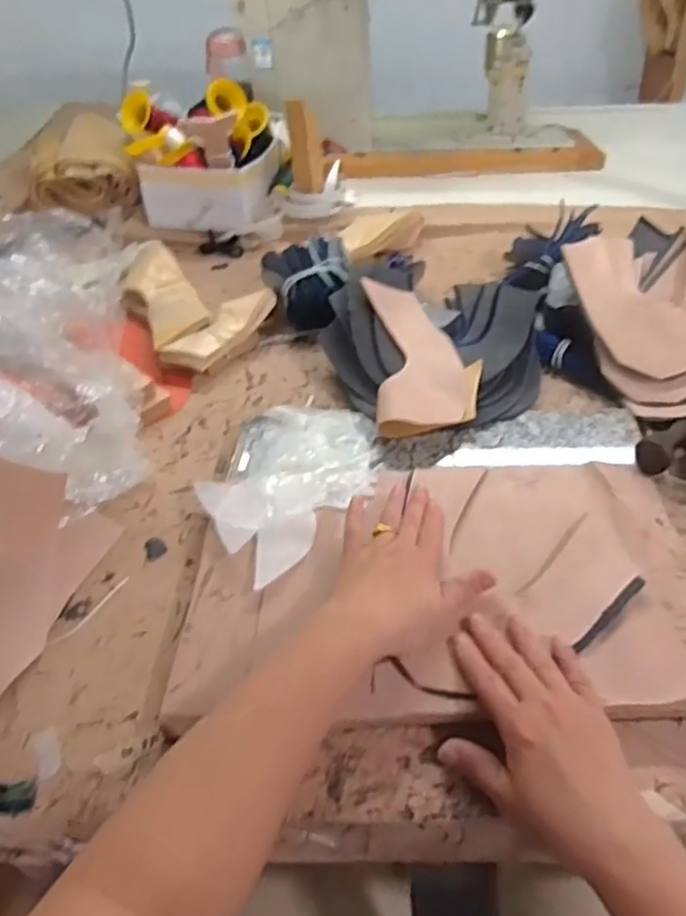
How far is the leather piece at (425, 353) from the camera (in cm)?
69.3
